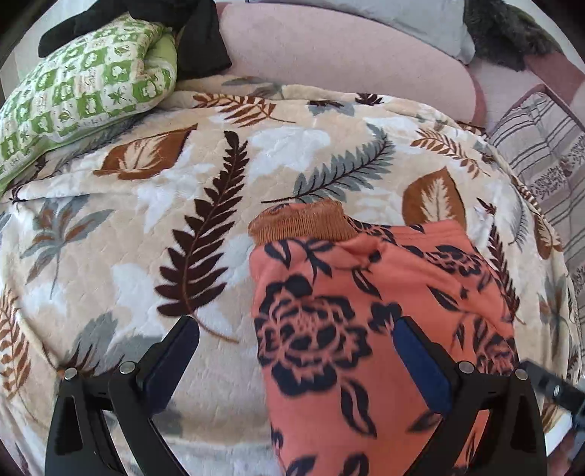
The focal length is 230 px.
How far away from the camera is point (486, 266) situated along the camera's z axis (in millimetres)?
156

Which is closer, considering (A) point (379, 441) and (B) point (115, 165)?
(A) point (379, 441)

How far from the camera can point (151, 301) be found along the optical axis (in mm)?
158

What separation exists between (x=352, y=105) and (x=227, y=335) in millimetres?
403

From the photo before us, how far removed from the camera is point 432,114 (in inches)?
15.75

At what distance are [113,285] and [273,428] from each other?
17.2 centimetres

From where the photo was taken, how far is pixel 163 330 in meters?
0.148

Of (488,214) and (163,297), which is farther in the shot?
(488,214)

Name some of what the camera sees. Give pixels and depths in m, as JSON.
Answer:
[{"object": "ribbed brown cuff", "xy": [302, 222], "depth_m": 0.151}]

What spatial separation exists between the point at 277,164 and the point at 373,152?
14.2 cm

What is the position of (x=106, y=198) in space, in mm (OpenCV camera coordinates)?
(-212, -48, 200)

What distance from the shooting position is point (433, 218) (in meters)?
0.254

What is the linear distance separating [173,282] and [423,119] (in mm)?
526

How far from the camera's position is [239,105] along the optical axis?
0.319 meters

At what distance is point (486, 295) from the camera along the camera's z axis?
0.143 meters

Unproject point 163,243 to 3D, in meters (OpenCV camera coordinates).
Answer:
(-0.117, 0.003, 0.188)

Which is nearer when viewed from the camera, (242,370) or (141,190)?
(242,370)

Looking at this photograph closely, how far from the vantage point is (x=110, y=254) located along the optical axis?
0.171 meters
